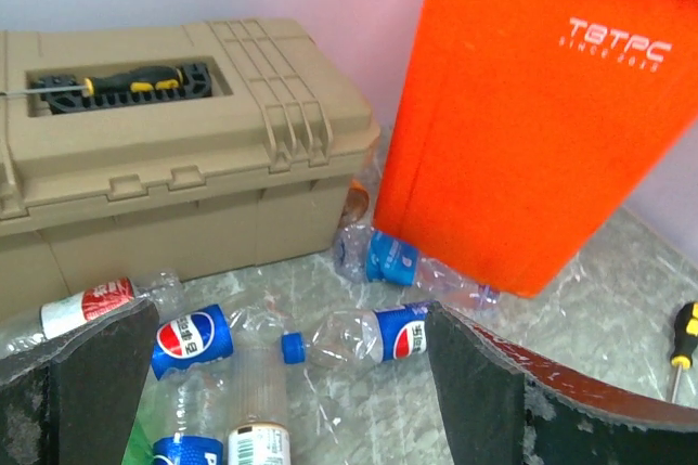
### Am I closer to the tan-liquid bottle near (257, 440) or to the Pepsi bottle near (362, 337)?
tan-liquid bottle

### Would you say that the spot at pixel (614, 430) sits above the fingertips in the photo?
no

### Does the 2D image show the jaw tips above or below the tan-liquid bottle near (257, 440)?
above

